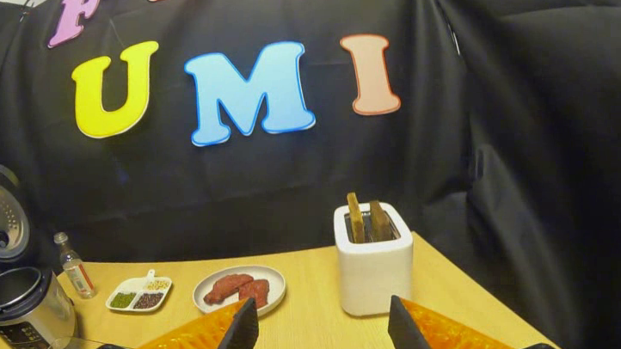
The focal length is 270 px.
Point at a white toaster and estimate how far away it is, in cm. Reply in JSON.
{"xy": [373, 272], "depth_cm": 38.1}
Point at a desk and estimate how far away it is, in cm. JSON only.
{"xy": [304, 327], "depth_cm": 40.6}
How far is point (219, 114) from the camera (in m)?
0.723
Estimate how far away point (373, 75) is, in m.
0.794
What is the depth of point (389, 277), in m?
0.383
